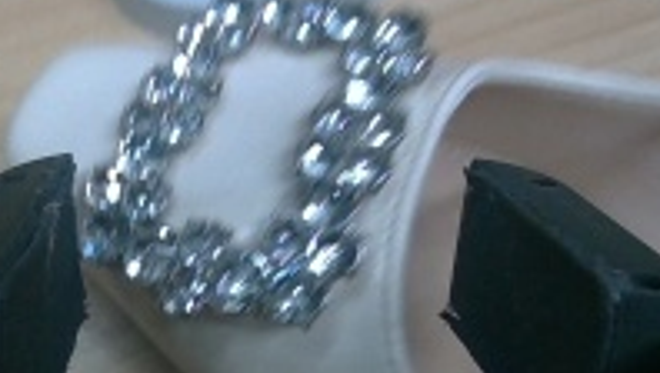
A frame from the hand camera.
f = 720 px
pixel <225, 324> observed depth ... 4.1 inches
buckle position in the image ... <248, 168>
pixel <71, 58>-pixel <188, 278> closer to camera ... pixel <188, 278>
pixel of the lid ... not visible
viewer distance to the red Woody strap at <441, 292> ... can't see any red Woody strap
